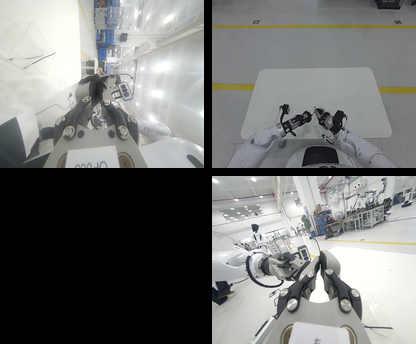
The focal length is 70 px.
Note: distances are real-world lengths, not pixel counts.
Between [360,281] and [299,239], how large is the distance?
18.695ft

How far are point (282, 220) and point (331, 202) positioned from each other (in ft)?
14.33

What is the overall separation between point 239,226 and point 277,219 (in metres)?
2.52

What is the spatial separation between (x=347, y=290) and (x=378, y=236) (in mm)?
3037

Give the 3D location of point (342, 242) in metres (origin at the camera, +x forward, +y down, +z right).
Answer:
(2.863, -0.491, 0.921)

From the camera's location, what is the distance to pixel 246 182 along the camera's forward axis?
13.360 feet

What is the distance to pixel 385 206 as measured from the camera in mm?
3791

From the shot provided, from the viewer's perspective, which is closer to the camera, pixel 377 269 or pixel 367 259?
pixel 377 269

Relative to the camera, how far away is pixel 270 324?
85.0 cm

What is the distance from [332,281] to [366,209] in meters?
4.42

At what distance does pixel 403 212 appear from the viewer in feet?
12.22

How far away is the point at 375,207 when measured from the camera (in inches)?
121.45

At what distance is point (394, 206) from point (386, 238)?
4882 millimetres

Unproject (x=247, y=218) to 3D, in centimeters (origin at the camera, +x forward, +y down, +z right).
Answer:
(532.0, -271.4, -540.0)

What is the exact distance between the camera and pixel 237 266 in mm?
237

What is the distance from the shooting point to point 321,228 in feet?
15.34

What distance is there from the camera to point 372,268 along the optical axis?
364 millimetres

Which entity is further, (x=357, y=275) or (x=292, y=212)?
(x=292, y=212)

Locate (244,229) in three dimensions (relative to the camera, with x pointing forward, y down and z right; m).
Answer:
(5.313, -1.888, -5.666)

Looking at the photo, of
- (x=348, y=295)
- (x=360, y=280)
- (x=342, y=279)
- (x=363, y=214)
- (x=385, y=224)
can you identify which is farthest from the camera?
(x=363, y=214)

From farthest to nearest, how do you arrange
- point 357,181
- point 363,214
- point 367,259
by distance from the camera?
point 357,181
point 363,214
point 367,259

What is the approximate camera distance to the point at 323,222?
4457 mm

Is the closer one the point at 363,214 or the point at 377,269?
the point at 377,269
